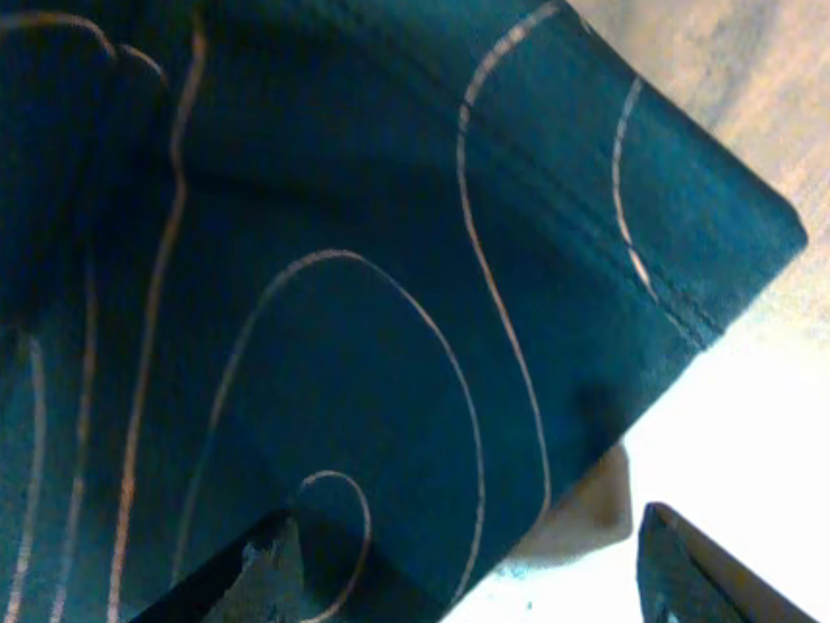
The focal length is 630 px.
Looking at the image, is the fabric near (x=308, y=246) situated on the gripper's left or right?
Easy: left.
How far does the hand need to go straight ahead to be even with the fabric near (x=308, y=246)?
Around 0.013 m to go.
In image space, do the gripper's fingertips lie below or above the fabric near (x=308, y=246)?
The gripper's fingertips appear below the fabric near (x=308, y=246) in the shot.
